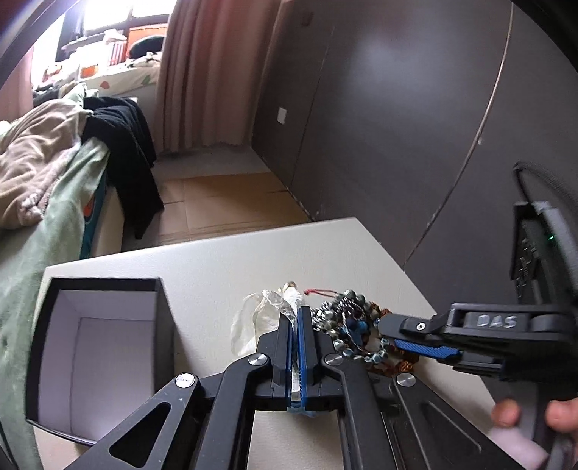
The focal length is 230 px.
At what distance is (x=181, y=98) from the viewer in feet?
3.690

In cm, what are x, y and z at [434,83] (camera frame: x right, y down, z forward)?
(38.3, -42.0, 43.5)

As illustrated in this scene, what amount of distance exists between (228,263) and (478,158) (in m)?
0.569

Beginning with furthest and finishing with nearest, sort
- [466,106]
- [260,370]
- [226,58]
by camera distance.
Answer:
[226,58] > [466,106] > [260,370]

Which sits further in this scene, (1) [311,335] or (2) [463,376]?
(2) [463,376]

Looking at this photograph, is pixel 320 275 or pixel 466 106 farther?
pixel 466 106

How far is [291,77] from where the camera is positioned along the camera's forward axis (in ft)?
3.414

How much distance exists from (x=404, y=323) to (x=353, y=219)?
0.219 metres

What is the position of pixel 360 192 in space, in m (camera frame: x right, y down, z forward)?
(0.245, -0.151, 0.774)

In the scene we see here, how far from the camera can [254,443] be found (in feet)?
0.360

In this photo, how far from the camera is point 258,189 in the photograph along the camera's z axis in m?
1.203

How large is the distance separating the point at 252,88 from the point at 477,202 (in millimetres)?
1406

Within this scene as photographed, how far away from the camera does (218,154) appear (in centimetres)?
146.9

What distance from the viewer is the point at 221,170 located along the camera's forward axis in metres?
1.302

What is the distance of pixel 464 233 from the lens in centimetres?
45.3

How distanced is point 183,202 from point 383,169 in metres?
0.859

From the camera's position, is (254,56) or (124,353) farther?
(254,56)

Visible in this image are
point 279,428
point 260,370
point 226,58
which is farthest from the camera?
point 226,58

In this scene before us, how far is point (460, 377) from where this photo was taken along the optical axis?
0.160m

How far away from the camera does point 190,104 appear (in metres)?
1.166

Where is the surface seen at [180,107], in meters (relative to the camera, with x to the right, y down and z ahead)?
(-0.656, -0.784, 1.151)

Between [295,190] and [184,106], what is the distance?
878 mm

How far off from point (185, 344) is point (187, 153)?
1542 mm
